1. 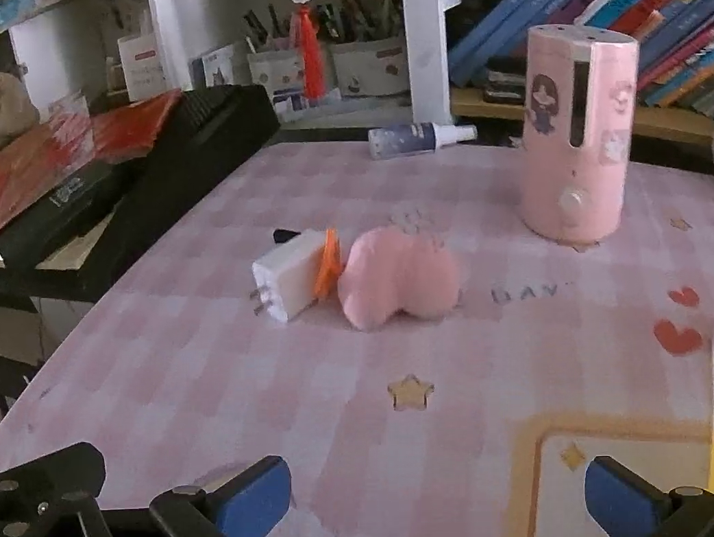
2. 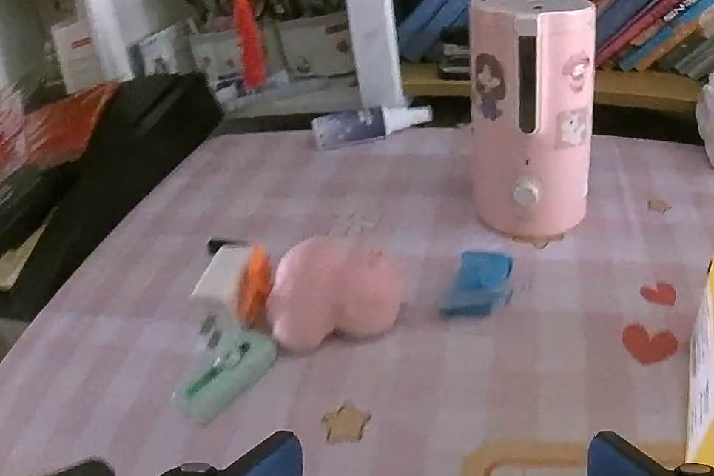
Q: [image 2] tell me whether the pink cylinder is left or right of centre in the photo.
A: right
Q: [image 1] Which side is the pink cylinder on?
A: right
